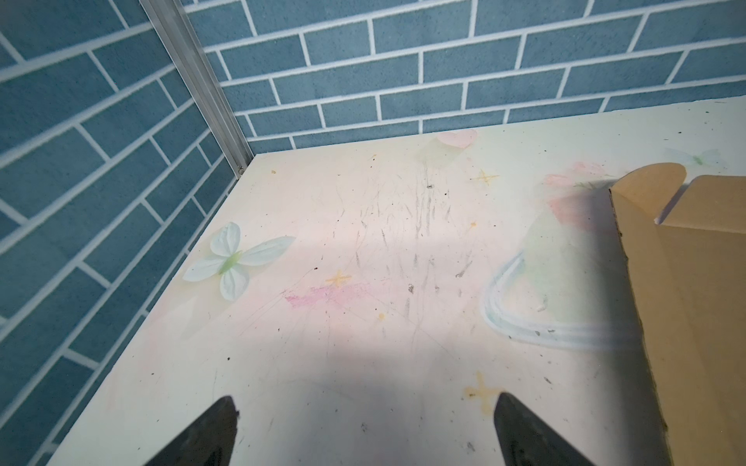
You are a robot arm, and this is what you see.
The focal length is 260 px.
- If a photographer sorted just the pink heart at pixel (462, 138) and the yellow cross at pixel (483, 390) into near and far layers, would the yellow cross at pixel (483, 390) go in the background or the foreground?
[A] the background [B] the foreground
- [B]
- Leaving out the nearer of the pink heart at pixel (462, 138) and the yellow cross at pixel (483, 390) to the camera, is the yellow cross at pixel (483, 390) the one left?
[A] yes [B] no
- [B]
